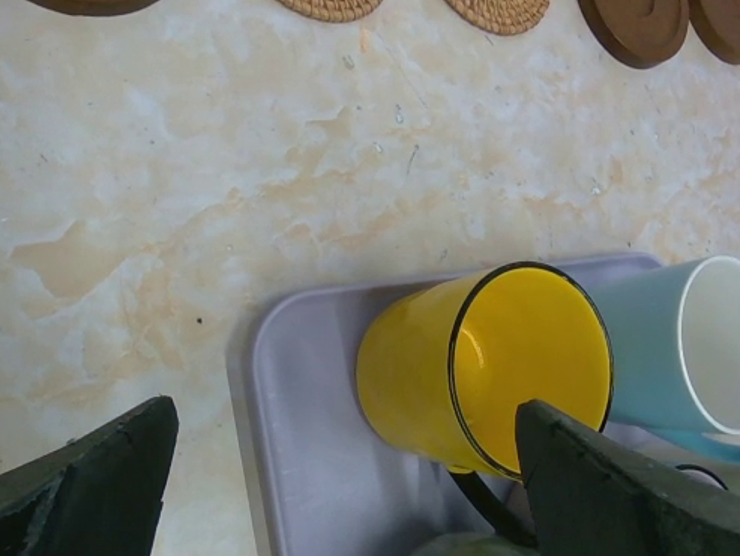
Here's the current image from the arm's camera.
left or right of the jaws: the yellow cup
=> right
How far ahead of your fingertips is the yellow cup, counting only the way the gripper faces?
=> approx. 10.8 centimetres
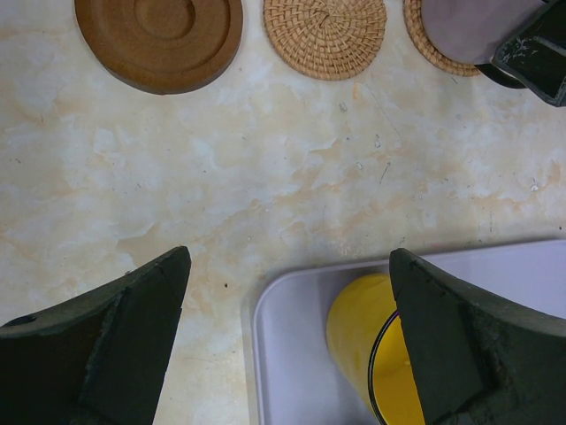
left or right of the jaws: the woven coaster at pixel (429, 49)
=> right
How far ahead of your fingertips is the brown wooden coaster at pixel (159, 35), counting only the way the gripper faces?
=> approx. 16.2 centimetres
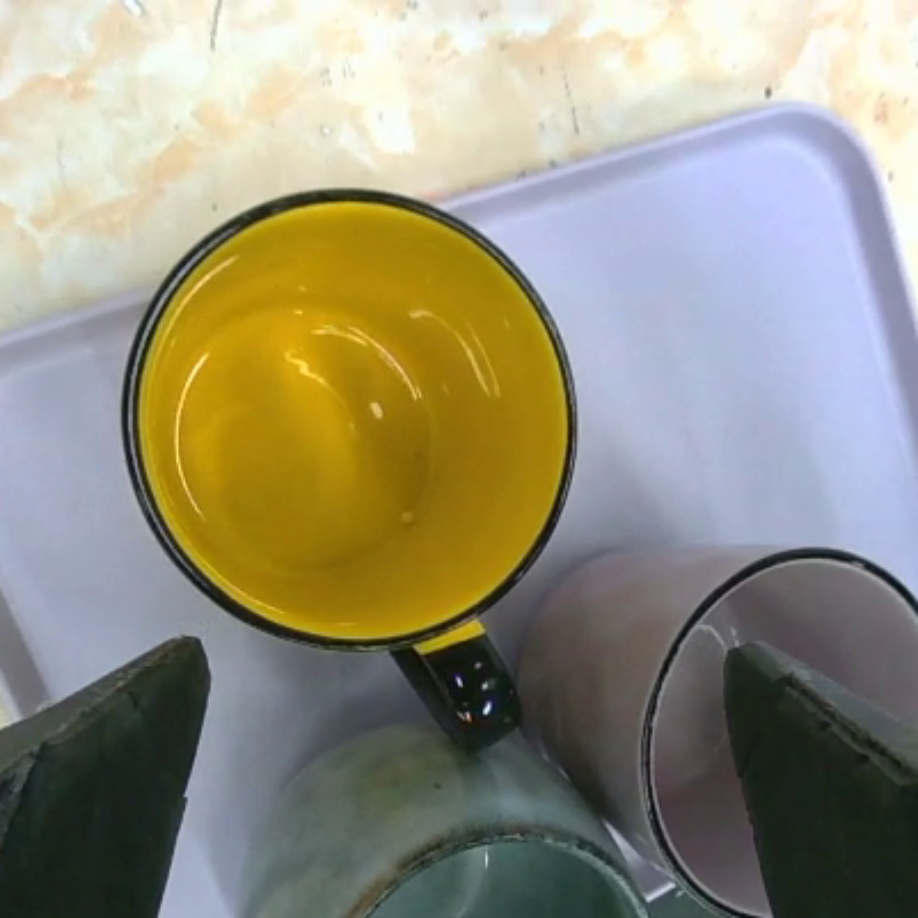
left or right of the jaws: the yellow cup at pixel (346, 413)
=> left
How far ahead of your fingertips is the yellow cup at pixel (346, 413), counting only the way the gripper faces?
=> approx. 10.7 centimetres
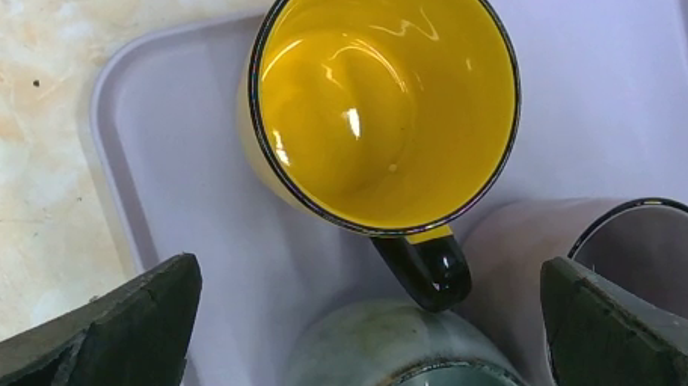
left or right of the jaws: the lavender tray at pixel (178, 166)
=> left
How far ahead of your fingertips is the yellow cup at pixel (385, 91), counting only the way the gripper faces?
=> approx. 12.1 centimetres
